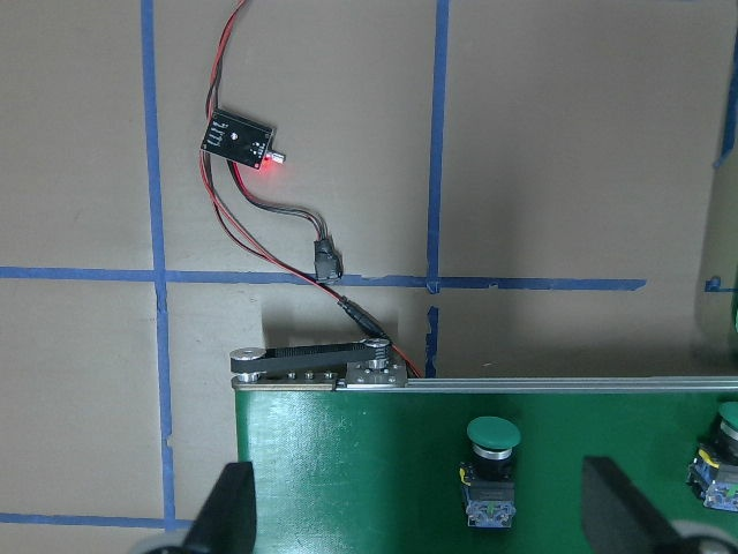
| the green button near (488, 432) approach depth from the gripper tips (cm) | 23.6 |
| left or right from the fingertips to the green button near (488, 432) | right |
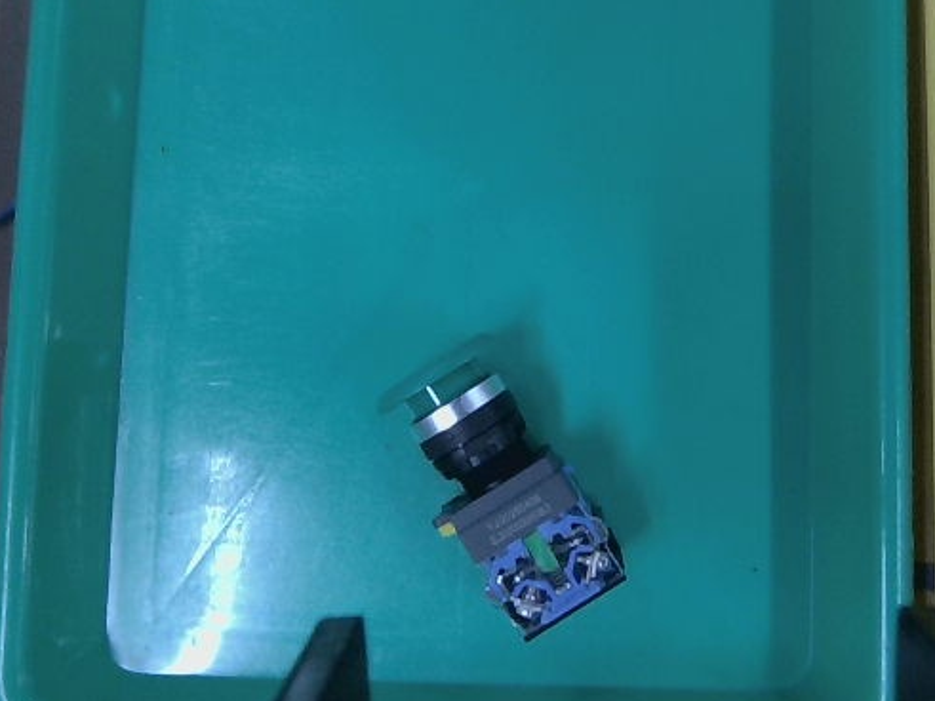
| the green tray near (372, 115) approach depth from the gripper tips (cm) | 12.7 |
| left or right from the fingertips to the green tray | left |
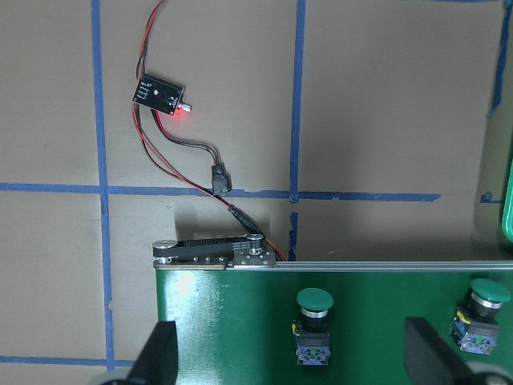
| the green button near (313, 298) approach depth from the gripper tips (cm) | 23.8 |
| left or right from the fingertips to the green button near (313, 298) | right |
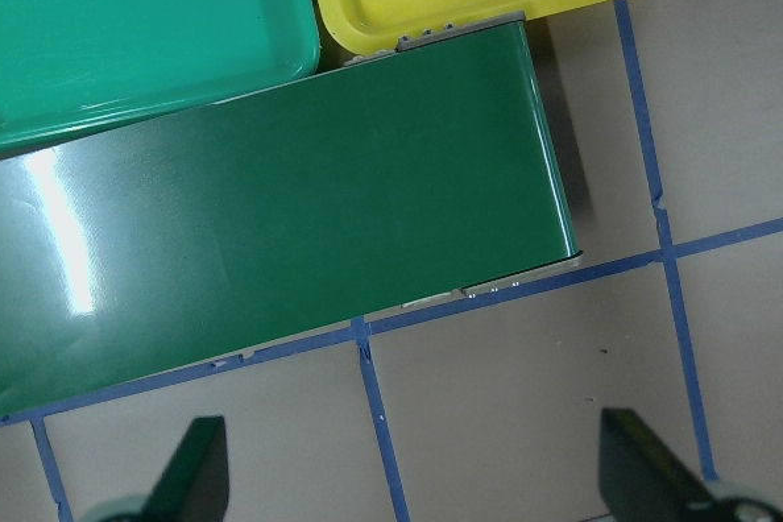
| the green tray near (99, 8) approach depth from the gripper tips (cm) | 28.2 |
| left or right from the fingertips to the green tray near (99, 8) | left |
